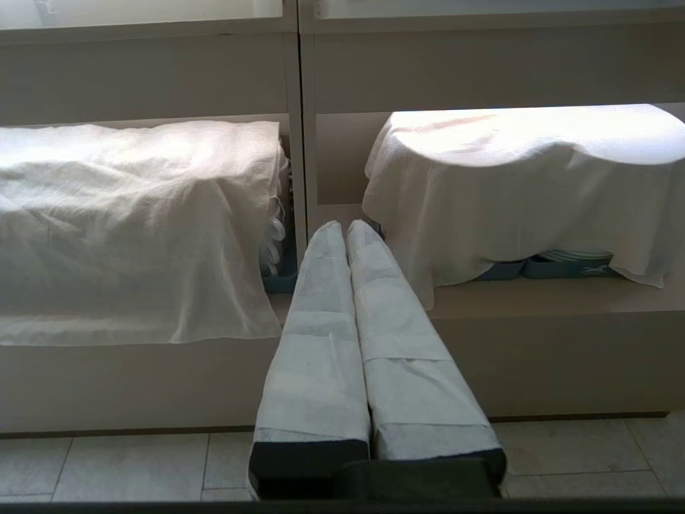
**Question:** Which sits closer to the camera, the spot at (391,26) or the spot at (135,330), in this frame?
**Answer:** spot at (391,26)

**Question:** The spot at (414,28) from the spot at (561,415), distance (m)? Leave out the unit.
**Answer:** 0.977

**Question:** Can you tell if the spot at (561,415) is closer to the camera than the spot at (546,127)?
**Answer:** No

**Question:** Is the spot at (414,28) nearer to the camera than the spot at (109,139), or the other way round?
**Answer:** spot at (414,28)

**Question:** What is the depth value of the spot at (594,217) (m)? Leave out the unit.
**Answer:** 0.809

**Question:** Measure the straight-line distance from the spot at (135,330) to the spot at (546,127). (Unit: m) Leave out the unit.
**Answer:** 0.782

**Question:** How far is the spot at (109,139) away from the spot at (391,26) (m)? Leave out the unit.
**Answer:** 0.599

